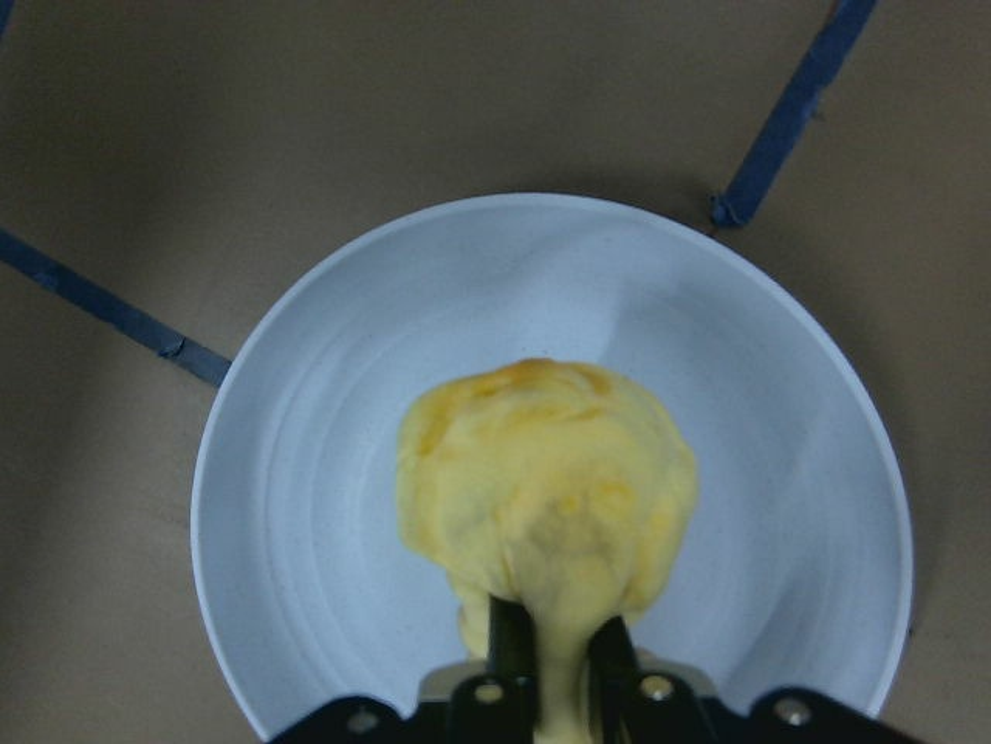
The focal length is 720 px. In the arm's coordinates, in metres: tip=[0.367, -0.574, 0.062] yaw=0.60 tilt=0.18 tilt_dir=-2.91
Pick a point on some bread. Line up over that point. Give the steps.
Bread: pixel (544, 496)
Where the gripper would land: (551, 631)
Offset right in the picture ≈ 0.001 m
Offset up in the picture ≈ 0.033 m
Picture right, in the arm's axes = (cos(yaw), sin(yaw)) = (cos(0.60), sin(0.60)) = (0.825, 0.565)
Picture up, in the arm's axes = (-sin(yaw), cos(yaw)) = (-0.565, 0.825)
Move = offset right × picture right + offset up × picture up = 0.001 × (0.825, 0.565) + 0.033 × (-0.565, 0.825) = (-0.018, 0.028) m
Goal = tip + move = (0.367, -0.574) + (-0.018, 0.028) = (0.349, -0.546) m
Distance to move = √((-0.018)² + 0.028²) = 0.033 m
Already lined up (within 0.02 m)? 0.033 ≥ 0.02, so no
